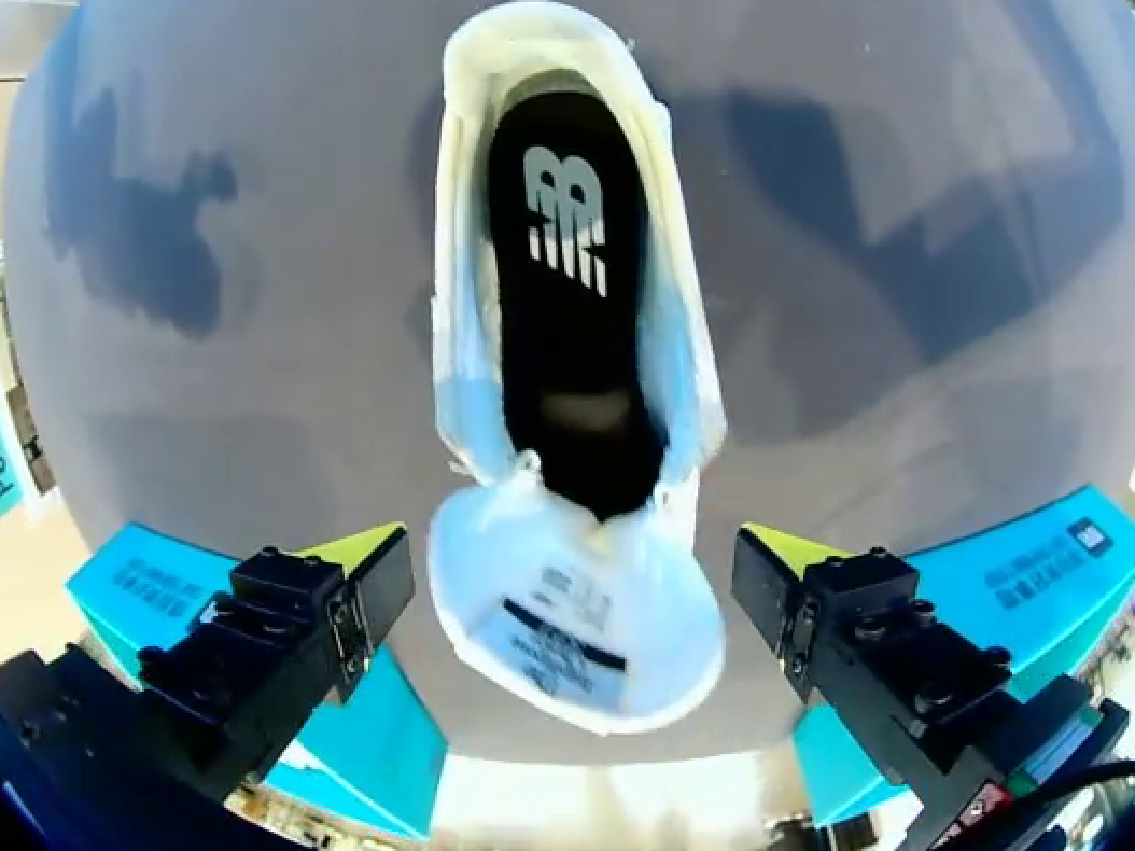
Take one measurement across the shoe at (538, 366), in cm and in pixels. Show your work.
True size ≈ 8.1 cm
Opposite edges: (433, 365), (713, 368)
Size in pixels = √((713 - 433)² + (368 - 365)²) = 280 px
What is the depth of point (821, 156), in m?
0.190
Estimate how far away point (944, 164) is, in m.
0.182
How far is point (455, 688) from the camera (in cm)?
33.1
